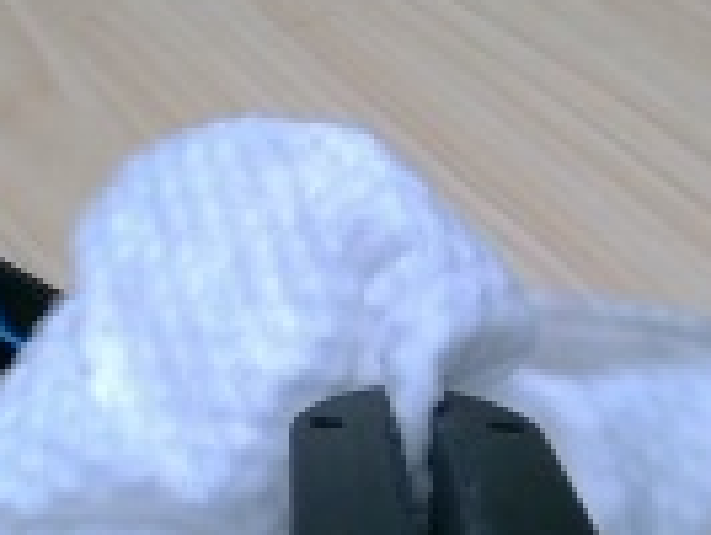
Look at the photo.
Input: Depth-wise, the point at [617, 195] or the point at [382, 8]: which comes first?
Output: The point at [617, 195].
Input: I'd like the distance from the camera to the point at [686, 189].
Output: 27.0 centimeters.
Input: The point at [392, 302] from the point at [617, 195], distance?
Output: 16.7 centimeters.
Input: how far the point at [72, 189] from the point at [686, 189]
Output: 13.8 centimeters.
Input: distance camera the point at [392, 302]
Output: 11.0 centimeters.
